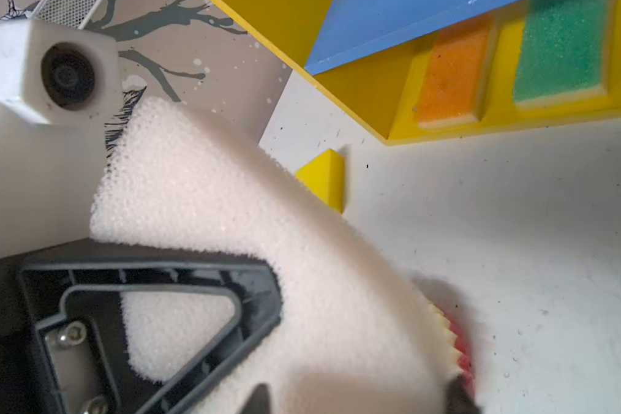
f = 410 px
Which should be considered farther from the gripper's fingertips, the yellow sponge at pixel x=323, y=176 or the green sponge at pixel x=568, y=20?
the yellow sponge

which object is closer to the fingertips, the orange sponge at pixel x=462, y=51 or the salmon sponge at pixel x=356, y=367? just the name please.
the salmon sponge

